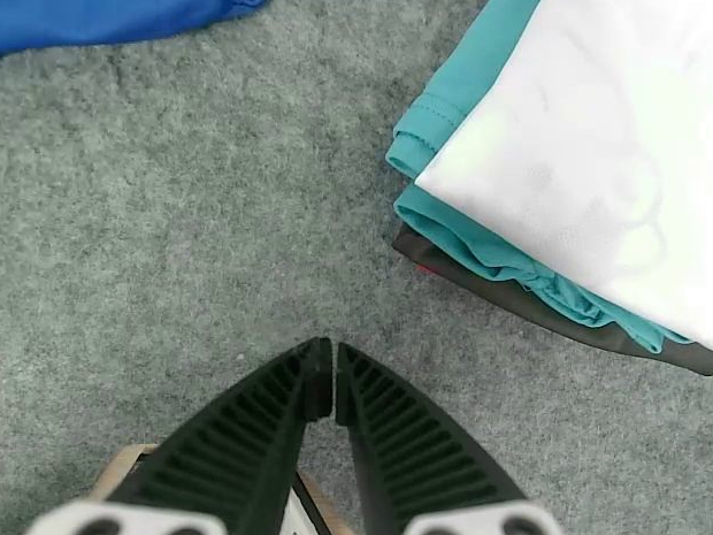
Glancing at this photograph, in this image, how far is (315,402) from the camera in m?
0.120

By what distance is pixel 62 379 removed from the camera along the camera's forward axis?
234mm

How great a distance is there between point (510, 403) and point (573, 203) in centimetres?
12.5

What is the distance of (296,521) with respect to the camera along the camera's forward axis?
0.795ft

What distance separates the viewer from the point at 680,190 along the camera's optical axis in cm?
17.6

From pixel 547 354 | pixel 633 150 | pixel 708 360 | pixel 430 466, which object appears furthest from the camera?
pixel 547 354

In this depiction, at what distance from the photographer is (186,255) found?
0.772 feet

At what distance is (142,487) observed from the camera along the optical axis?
3.12 inches

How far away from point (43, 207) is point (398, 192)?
155 mm

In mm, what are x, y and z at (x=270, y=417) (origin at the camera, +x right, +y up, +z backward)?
(-16, -29, -99)

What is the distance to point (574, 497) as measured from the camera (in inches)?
10.72

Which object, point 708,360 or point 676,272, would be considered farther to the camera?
point 708,360

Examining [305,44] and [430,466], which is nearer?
[430,466]

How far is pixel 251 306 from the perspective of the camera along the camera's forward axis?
9.49 inches

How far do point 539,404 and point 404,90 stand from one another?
170mm

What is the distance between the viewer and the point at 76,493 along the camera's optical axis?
0.787 ft

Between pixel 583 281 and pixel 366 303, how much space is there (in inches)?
3.94

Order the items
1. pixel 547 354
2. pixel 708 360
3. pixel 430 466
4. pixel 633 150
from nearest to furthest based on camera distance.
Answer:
pixel 430 466 < pixel 633 150 < pixel 708 360 < pixel 547 354

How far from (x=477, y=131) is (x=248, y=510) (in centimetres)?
14.5

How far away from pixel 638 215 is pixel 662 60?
0.178 ft

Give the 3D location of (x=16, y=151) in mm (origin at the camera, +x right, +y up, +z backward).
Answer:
(-143, 49, -222)

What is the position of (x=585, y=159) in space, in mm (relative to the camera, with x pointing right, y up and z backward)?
(79, 37, -177)

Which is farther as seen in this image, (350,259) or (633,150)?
(350,259)
